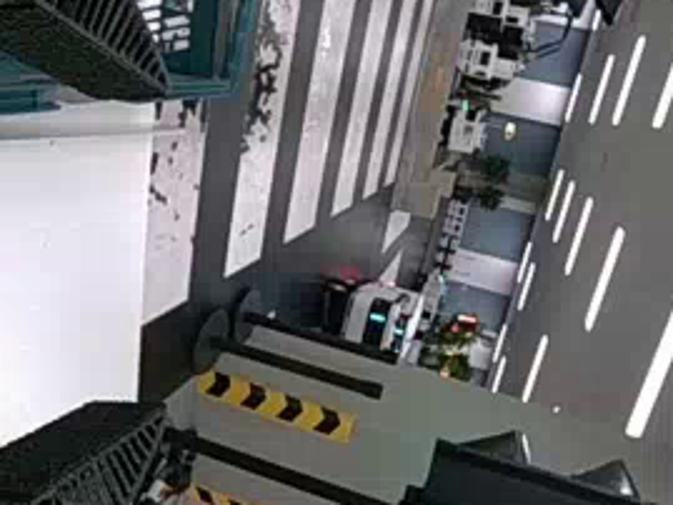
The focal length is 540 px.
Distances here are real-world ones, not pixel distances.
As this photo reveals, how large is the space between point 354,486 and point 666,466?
1582 mm

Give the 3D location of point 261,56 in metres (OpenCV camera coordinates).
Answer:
(-0.327, -0.872, 2.420)

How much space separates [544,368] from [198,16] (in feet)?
27.780

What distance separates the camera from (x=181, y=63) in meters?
0.432

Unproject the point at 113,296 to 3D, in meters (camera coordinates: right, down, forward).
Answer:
(-0.248, 0.049, 0.624)

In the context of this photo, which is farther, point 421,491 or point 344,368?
point 344,368

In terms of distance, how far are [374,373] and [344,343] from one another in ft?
1.019

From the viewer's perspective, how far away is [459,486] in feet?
5.505

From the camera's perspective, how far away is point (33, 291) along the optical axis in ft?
1.670

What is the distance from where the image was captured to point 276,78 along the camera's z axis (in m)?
2.630

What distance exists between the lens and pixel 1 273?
470mm

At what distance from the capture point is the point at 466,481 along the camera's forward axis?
167.6 centimetres

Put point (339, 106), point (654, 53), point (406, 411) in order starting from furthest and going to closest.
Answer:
1. point (654, 53)
2. point (339, 106)
3. point (406, 411)

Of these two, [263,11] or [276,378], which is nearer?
[263,11]

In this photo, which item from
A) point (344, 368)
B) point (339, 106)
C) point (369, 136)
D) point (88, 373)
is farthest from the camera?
point (369, 136)

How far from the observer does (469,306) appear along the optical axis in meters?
14.597

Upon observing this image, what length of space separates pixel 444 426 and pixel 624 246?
13.252 ft

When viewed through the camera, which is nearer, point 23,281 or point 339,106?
point 23,281

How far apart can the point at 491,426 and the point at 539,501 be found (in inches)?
44.51

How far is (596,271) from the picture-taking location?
21.584 feet

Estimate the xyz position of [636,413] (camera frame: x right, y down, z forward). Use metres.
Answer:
(2.330, 1.254, 4.047)

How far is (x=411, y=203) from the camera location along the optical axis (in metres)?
6.767

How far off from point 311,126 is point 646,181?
403.3 cm
